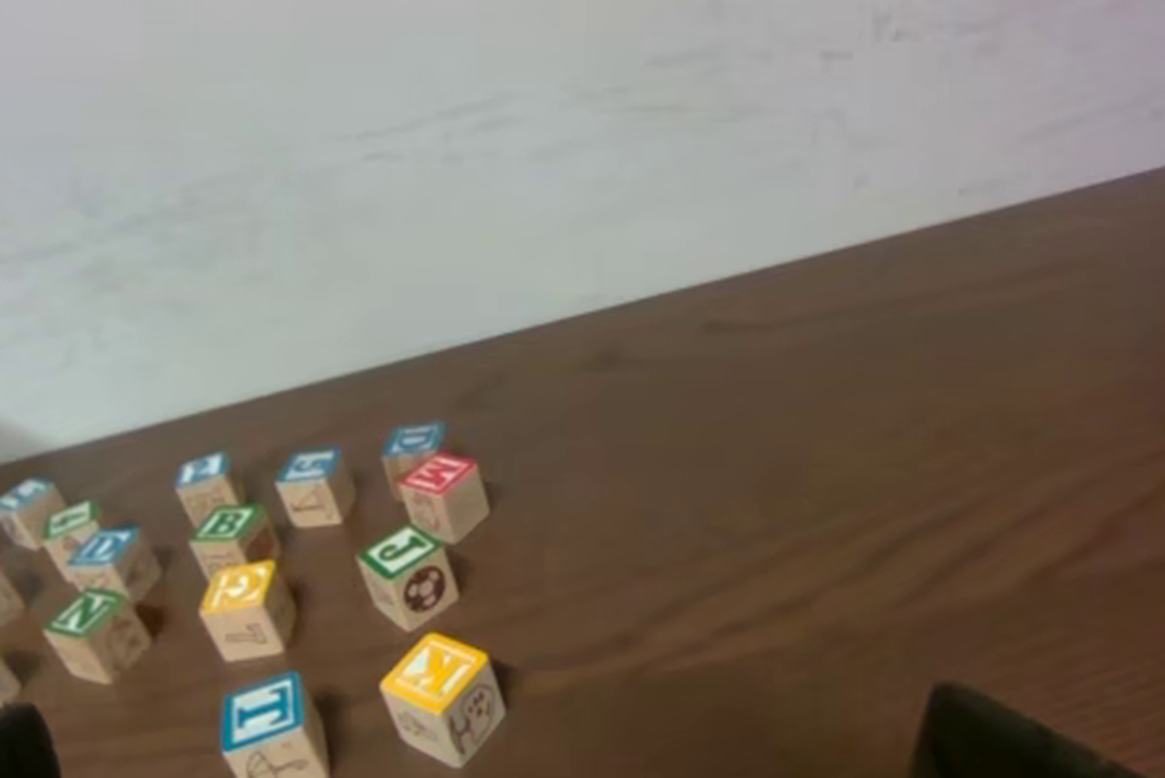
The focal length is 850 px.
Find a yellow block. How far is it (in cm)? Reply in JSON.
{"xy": [438, 669], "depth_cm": 30.1}
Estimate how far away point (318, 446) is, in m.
0.539
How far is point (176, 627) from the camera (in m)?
0.415
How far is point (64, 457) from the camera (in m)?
0.626
